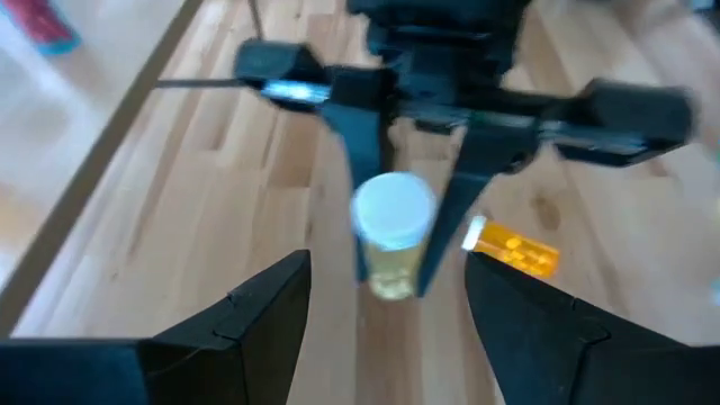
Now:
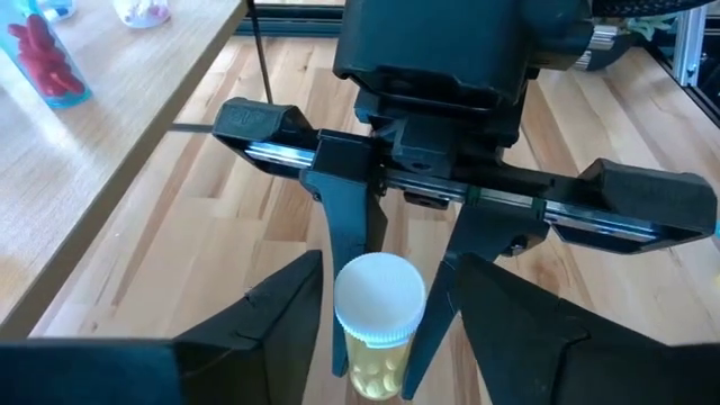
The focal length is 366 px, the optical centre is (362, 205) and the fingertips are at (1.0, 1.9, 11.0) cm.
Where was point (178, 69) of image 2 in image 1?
[166, 11]
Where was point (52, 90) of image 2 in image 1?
[40, 36]
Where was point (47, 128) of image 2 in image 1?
[41, 76]
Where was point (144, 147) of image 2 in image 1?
[138, 92]
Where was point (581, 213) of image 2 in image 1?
[575, 130]
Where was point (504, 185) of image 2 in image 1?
[504, 107]
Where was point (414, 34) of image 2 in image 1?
out of view
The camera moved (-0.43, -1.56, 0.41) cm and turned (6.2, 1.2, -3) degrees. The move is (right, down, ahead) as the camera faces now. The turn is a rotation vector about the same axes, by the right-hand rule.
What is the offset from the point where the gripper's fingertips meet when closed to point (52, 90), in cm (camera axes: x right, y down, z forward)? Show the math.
Same point in image 1: (40, 36)
Lens distortion: small
Without the rotation = (40, 36) rotated by (-6.2, -1.2, 3) degrees = (49, 63)
Shift in y = 63 - 90 = -27 px
Pixels from centre = 63 - 205 = -142 px
Depth = (focal length × move down - pixels from centre × move ahead) / shift = (366 × (-1.56) - (-142) × 0.41) / (-27) = (-570.96 - (-58.22)) / (-27) = -512.74 / (-27) = 19.0 cm
Right of the camera ≈ -16.4 cm
Down from the camera ≈ -6.1 cm
From the fingertips = (right, down, depth) - fingertips = (-16.4, -6.1, 19.0) - (1.0, 1.9, 11.0) = (-17.4, -8.0, 8.0) cm
If I closed now, would that point be between the fingertips? no
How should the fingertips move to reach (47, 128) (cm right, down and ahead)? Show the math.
Same point in image 1: (41, 76)
Lens distortion: small
Without the rotation = (41, 76) rotated by (-6.2, -1.2, 3) degrees = (45, 101)
Shift in y = 101 - 128 = -27 px
Pixels from centre = 101 - 205 = -104 px
Depth = (focal length × move down - pixels from centre × move ahead) / shift = (366 × (-1.56) - (-104) × 0.41) / (-27) = (-570.96 - (-42.64)) / (-27) = -528.32 / (-27) = 19.6 cm
Right of the camera ≈ -17.1 cm
Down from the camera ≈ -4.2 cm
From the fingertips = (right, down, depth) - fingertips = (-17.1, -4.2, 19.6) - (1.0, 1.9, 11.0) = (-18.1, -6.1, 8.6) cm
If I closed now, would that point be between the fingertips? no
